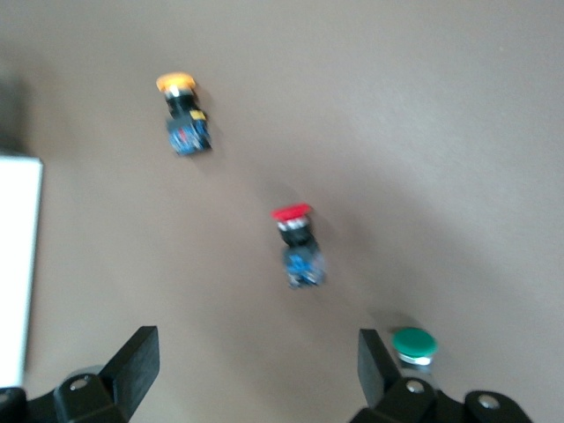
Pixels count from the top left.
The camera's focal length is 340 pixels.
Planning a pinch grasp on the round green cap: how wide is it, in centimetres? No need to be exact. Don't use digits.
Four centimetres.
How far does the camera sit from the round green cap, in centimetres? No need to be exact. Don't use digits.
Thirty-two centimetres.
